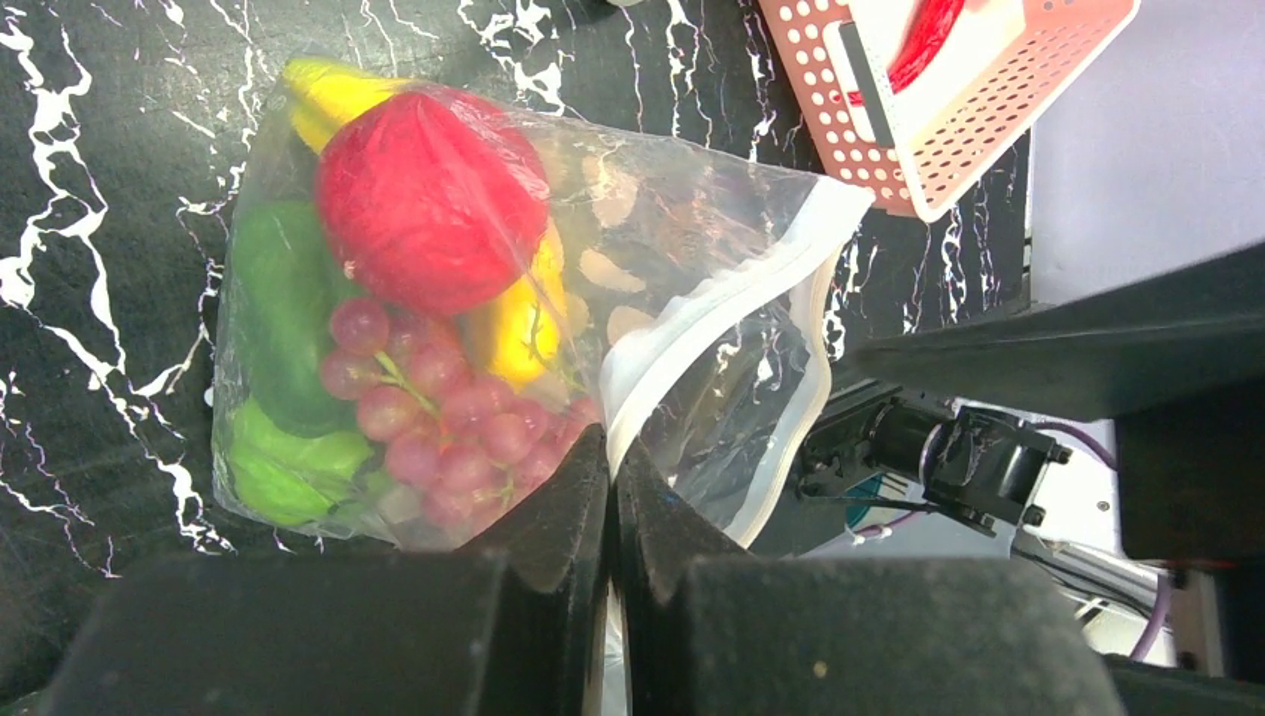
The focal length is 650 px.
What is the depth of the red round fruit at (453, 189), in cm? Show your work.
Physical size ≈ 7.0 cm
Opposite edges: (341, 261), (528, 142)
Size in pixels = √((528 - 341)² + (261 - 142)²) = 222 px
Depth = focal length · physical size / size in pixels = 650 · 7.0 / 222 = 20.5 cm
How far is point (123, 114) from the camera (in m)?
0.271
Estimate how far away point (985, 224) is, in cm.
60.2
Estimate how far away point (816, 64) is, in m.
0.414
